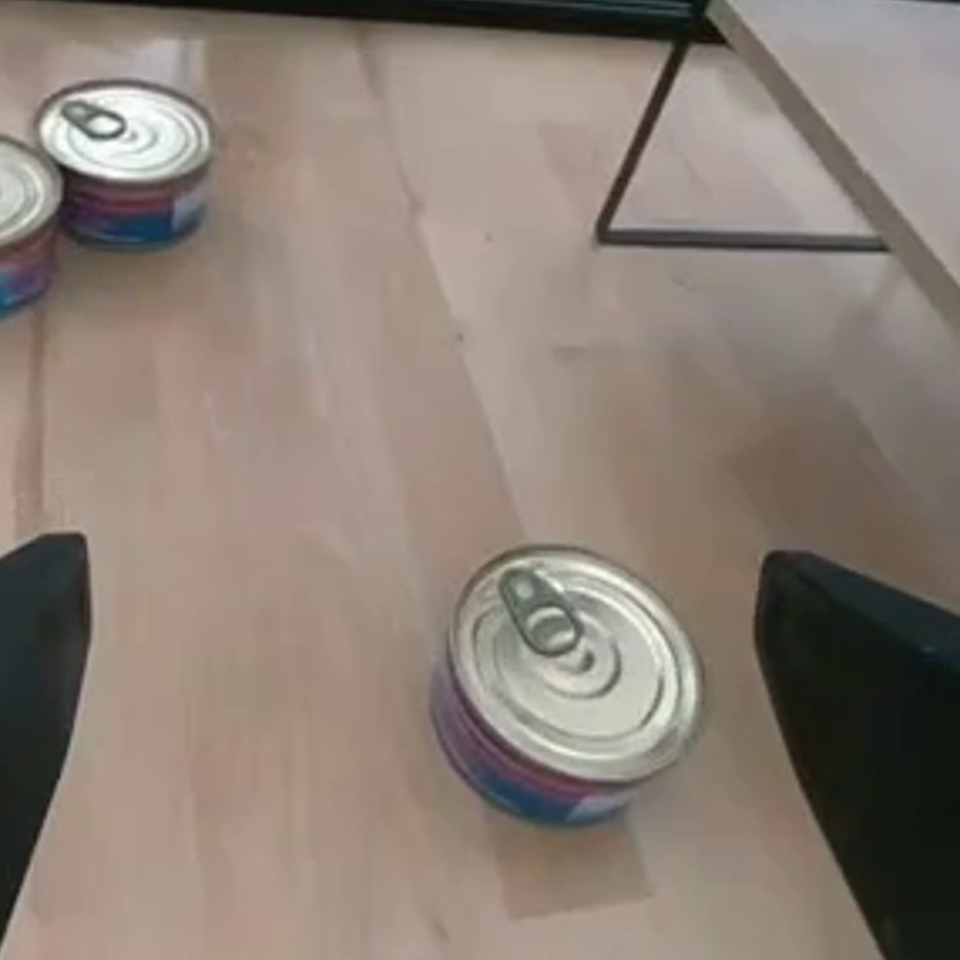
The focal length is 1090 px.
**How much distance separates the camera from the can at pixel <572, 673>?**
about 35 cm

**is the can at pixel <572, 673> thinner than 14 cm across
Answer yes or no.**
yes

